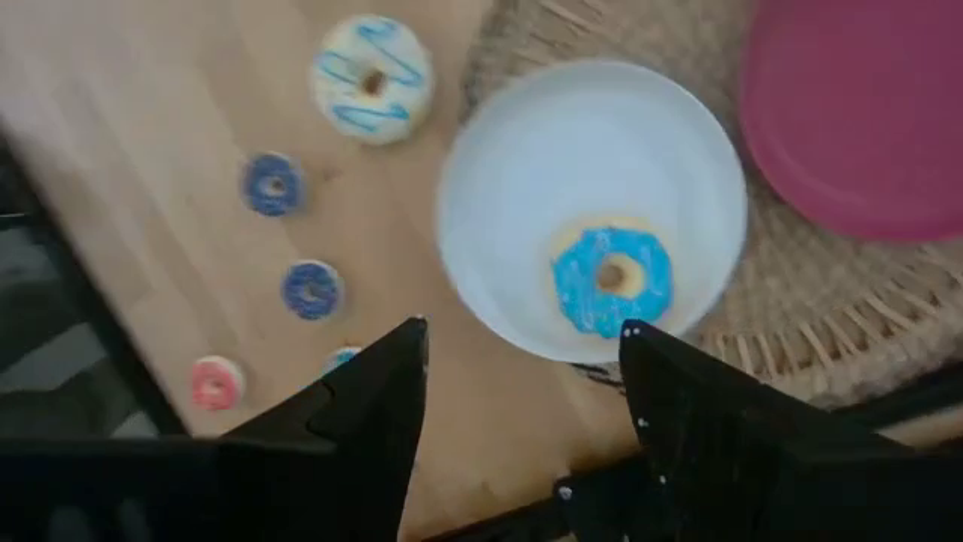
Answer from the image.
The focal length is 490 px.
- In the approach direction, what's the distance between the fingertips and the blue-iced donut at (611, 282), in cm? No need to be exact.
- About 20 centimeters
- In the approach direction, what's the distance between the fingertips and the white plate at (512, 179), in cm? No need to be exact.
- About 24 centimeters
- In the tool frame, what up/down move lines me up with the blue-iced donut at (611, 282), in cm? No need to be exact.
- Down 6 centimeters
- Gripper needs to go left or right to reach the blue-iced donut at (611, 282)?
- Right
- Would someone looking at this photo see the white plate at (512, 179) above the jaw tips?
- Yes
